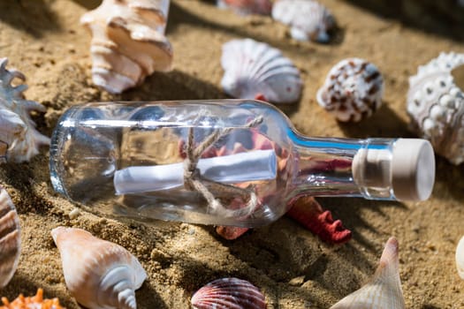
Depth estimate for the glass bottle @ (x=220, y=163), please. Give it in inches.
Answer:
About 16 in.
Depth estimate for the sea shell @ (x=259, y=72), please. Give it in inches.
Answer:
About 19 in.
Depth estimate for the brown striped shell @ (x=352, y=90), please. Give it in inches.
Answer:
About 19 in.
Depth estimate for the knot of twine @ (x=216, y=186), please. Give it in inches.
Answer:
About 16 in.
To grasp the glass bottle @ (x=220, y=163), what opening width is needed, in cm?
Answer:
About 5 cm.
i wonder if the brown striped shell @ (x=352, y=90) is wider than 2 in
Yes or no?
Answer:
No.
